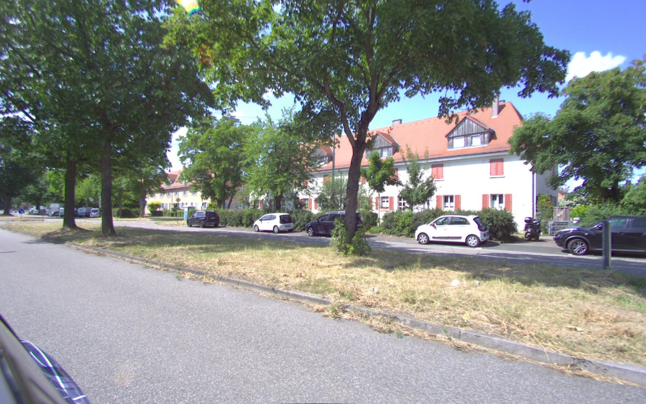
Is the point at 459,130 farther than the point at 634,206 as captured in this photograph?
Yes

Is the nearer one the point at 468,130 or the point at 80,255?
the point at 80,255

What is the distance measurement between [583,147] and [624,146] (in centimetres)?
142

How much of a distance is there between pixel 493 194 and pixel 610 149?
12.1m

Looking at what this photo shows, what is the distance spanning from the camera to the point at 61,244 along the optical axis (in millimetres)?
14303

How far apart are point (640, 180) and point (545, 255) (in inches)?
234

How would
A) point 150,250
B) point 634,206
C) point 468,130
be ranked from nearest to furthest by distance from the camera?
point 150,250
point 634,206
point 468,130

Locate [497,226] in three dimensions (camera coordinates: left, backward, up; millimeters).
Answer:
(-9418, -17655, -1329)

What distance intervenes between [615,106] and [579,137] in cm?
294

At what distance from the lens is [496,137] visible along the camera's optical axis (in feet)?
93.7

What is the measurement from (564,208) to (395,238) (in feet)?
43.7

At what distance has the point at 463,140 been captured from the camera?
30.0 meters

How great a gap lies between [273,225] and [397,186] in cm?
962

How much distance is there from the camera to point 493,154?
27.2 meters

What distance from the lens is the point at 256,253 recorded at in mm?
9582

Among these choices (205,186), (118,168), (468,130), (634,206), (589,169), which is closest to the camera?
(634,206)

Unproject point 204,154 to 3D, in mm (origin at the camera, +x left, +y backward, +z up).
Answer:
(13443, -39617, 5327)

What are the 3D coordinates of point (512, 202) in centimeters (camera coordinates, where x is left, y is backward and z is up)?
(-1529, -2639, -14)

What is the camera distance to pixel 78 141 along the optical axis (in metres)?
12.7

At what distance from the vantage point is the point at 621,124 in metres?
15.4

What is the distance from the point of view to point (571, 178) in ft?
63.2

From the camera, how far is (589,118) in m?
15.4

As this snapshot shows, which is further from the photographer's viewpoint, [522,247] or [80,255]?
[522,247]
